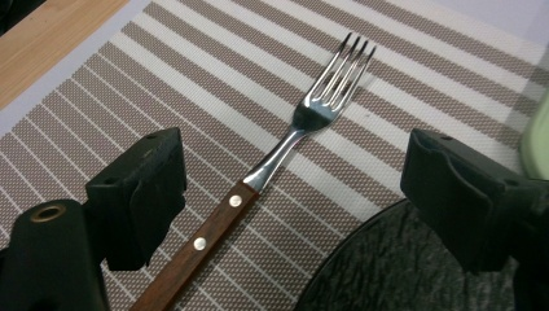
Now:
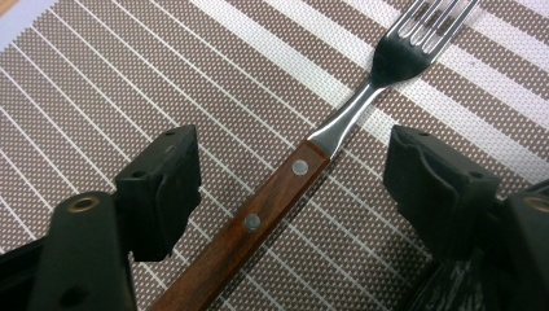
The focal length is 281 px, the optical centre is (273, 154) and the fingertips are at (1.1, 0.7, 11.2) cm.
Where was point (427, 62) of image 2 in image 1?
[334, 116]
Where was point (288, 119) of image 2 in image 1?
[231, 165]
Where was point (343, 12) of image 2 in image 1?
[273, 82]
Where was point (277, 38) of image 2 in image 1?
[225, 103]
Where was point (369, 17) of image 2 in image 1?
[292, 85]
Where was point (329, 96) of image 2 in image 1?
[262, 145]
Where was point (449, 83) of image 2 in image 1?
[351, 131]
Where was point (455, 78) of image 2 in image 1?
[355, 127]
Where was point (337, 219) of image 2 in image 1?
[268, 239]
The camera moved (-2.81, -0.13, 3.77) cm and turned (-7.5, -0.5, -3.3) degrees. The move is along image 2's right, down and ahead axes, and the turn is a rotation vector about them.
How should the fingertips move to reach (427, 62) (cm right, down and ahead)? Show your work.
In image 1: (334, 116)
Lens distortion: small
With the camera's turn undone = (334, 116) rotated by (7.5, 0.5, 3.3) degrees = (341, 81)
Parallax in x = 341 − 427 = -86 px
Pixels from centre = 341 − 273 = 68 px
Depth = (focal length × move right − pixels from centre × move ahead) ÷ parallax = (281 × (-2.81) − 68 × 3.77) ÷ (-86) = (-789.61 − 256.36) ÷ (-86) = -1045.97 ÷ (-86) = 12.2 cm
Right of the camera = (x − centre x) × depth ÷ focal length = (427 − 273) × 12.2 ÷ 281 = 6.7 cm
Down from the camera = (y − centre y) × depth ÷ focal length = (62 − 154) × 12.2 ÷ 281 = -4.0 cm
From the fingertips = (right, down, depth) − fingertips = (6.7, -4.0, 12.2) − (1.1, 0.7, 11.2) = (5.6, -4.7, 1.0) cm
Would the fingertips close on that exact spot? no
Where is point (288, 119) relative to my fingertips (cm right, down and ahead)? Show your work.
In image 1: (231, 165)
Lens distortion: small
With the camera's turn undone = (231, 165) rotated by (7.5, 0.5, 3.3) degrees = (234, 126)
Parallax in x = 234 − 288 = -54 px
Pixels from centre = 234 − 273 = -39 px
Depth = (focal length × move right − pixels from centre × move ahead) ÷ parallax = (281 × (-2.81) − (-39) × 3.77) ÷ (-54) = (-789.61 − (-147.03)) ÷ (-54) = -642.58 ÷ (-54) = 11.9 cm
Right of the camera = (x − centre x) × depth ÷ focal length = (288 − 273) × 11.9 ÷ 281 = 0.6 cm
Down from the camera = (y − centre y) × depth ÷ focal length = (119 − 154) × 11.9 ÷ 281 = -1.5 cm
From the fingertips = (right, down, depth) − fingertips = (0.6, -1.5, 11.9) − (1.1, 0.7, 11.2) = (-0.5, -2.2, 0.7) cm
Would the fingertips close on that exact spot? no
